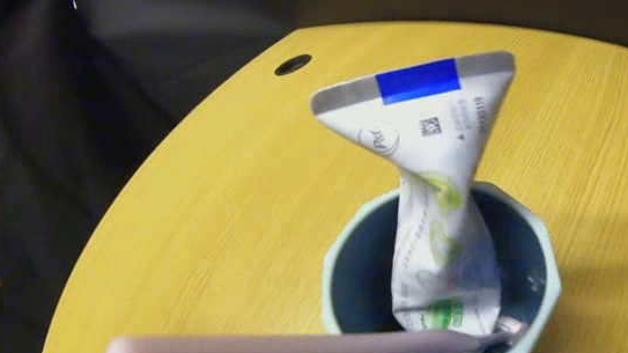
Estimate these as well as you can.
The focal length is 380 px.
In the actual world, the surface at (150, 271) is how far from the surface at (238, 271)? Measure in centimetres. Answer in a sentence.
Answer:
The distance of the surface at (150, 271) from the surface at (238, 271) is about 13.9 centimetres.
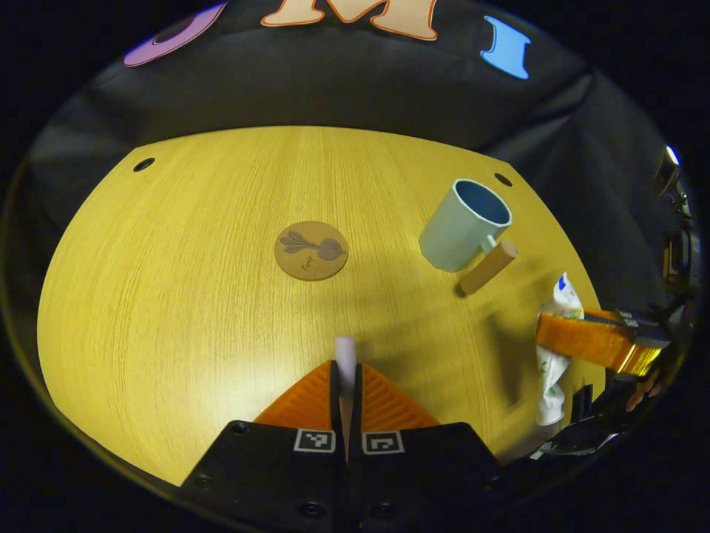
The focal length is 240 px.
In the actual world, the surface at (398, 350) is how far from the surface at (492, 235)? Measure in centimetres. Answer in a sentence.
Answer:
The distance of the surface at (398, 350) from the surface at (492, 235) is about 15.2 centimetres.
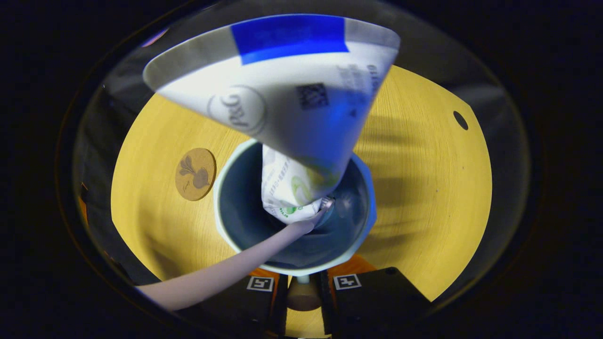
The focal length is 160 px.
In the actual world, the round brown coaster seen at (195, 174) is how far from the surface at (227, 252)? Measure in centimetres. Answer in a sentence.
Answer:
The distance of the round brown coaster seen at (195, 174) from the surface at (227, 252) is about 12.9 centimetres.
